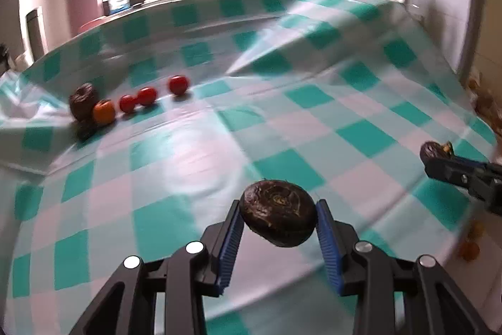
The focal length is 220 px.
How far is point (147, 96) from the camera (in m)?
0.30
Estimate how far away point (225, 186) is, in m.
0.18
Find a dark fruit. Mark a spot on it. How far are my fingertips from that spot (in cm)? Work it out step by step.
Where the fingertips would meet: at (280, 209), depth ≈ 13.1 cm
Dark fruit: at (276, 209), depth ≈ 10.2 cm
Forward = object depth - fingertip depth = 10.2 - 13.1 = -2.9 cm
Right of the fingertips ≈ -0.2 cm
Down from the fingertips ≈ -0.8 cm
Total distance = √(forward² + right² + down²) = √((-2.9)² + (-0.2)² + (-0.8)²) = 3.0 cm
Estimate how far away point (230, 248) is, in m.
0.08
